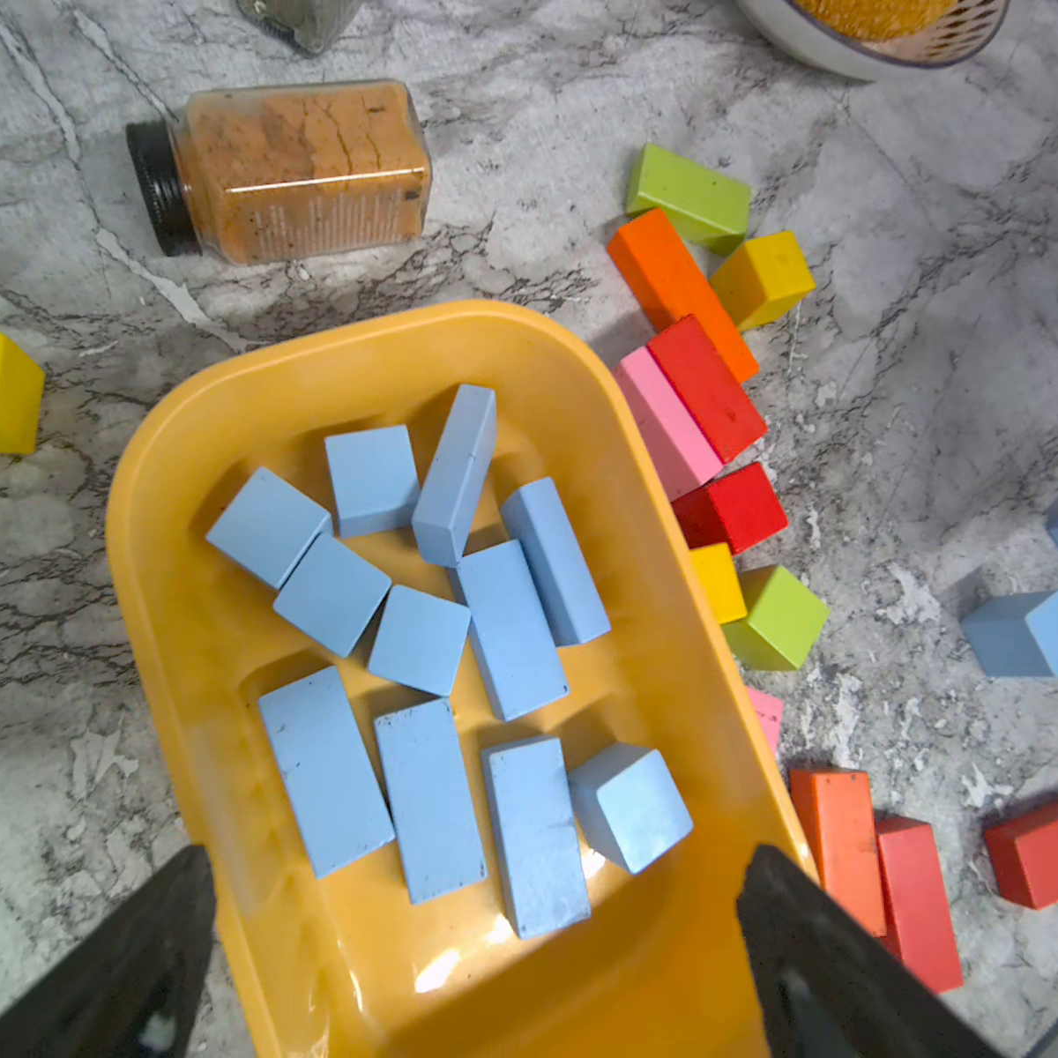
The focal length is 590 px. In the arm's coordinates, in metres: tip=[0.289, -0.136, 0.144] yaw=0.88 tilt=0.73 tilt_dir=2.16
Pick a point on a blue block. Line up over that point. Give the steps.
Blue block: pixel (317, 747)
Going straight down, the gripper lands at: (386, 773)
Error right in the picture ~ -0.024 m
Error up in the picture ~ 0.009 m
Picture right, in the arm's axes = (cos(yaw), sin(yaw)) = (cos(0.88), sin(0.88)) = (0.637, 0.771)
Picture up, in the arm's axes = (-sin(yaw), cos(yaw)) = (-0.771, 0.637)
Move = error right * picture right + error up * picture up = -0.024 * (0.637, 0.771) + 0.009 * (-0.771, 0.637) = (-0.022, -0.013) m
New position = tip + move = (0.289, -0.136) + (-0.022, -0.013) = (0.267, -0.149) m
Distance to move = sqrt((-0.022)**2 + (-0.013)**2) = 0.026 m
Lined up before the move (within 0.02 m)? 0.026 >= 0.02, so no
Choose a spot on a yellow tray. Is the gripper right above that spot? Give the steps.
Yellow tray: pixel (358, 972)
Going straight down, the gripper lands at: (386, 773)
Error right in the picture ~ -0.007 m
Error up in the picture ~ -0.063 m
Picture right, in the arm's axes = (cos(yaw), sin(yaw)) = (cos(0.88), sin(0.88)) = (0.637, 0.771)
Picture up, in the arm's axes = (-sin(yaw), cos(yaw)) = (-0.771, 0.637)
Move = error right * picture right + error up * picture up = -0.007 * (0.637, 0.771) + (-0.063) * (-0.771, 0.637) = (0.044, -0.046) m
New position = tip + move = (0.289, -0.136) + (0.044, -0.046) = (0.333, -0.182) m
Distance to move = sqrt(0.044**2 + (-0.046)**2) = 0.064 m
Lined up (within 0.02 m)? 0.064 >= 0.02, so no
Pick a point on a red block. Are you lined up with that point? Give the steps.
Red block: pixel (1052, 850)
Going straight down, the gripper lands at: (386, 773)
Error right in the picture ~ 0.299 m
Error up in the picture ~ -0.043 m
Picture right, in the arm's axes = (cos(yaw), sin(yaw)) = (cos(0.88), sin(0.88)) = (0.637, 0.771)
Picture up, in the arm's axes = (-sin(yaw), cos(yaw)) = (-0.771, 0.637)
Move = error right * picture right + error up * picture up = 0.299 * (0.637, 0.771) + (-0.043) * (-0.771, 0.637) = (0.224, 0.203) m
New position = tip + move = (0.289, -0.136) + (0.224, 0.203) = (0.513, 0.067) m
Distance to move = sqrt(0.224**2 + 0.203**2) = 0.302 m
Lined up (within 0.02 m)? 0.302 >= 0.02, so no
